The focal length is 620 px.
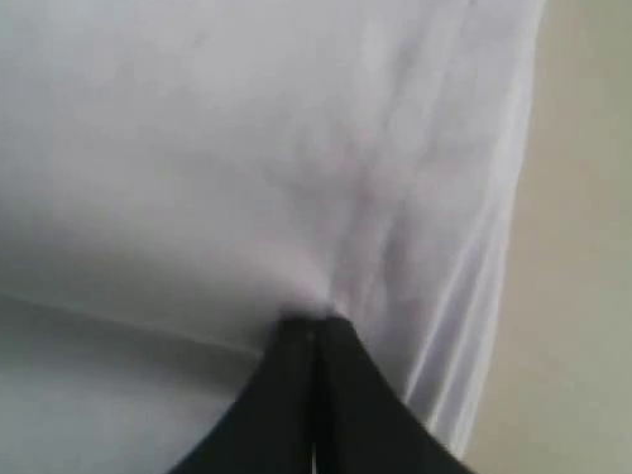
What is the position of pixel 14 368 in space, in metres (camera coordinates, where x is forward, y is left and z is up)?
(0.121, 0.057, -0.025)

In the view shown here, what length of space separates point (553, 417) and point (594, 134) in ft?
0.187

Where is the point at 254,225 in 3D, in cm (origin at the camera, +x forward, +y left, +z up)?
(11.8, 1.2, 0.2)

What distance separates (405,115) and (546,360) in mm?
57

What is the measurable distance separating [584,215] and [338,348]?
55 mm

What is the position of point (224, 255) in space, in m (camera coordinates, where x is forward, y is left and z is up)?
(0.118, 0.017, -0.004)

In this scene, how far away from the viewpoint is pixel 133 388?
0.407ft

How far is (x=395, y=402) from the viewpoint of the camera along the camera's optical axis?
8.9cm

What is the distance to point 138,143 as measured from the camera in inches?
4.44

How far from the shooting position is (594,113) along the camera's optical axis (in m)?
0.115

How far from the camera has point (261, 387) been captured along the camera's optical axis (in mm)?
92

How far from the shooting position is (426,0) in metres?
0.111

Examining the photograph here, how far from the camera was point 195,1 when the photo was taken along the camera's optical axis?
10.8cm

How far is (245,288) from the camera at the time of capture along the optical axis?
0.120m

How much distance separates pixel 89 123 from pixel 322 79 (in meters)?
0.043

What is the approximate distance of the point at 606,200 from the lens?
0.119m

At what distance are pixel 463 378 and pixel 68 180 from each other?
0.085 m

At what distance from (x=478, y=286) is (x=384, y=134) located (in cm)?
3.5
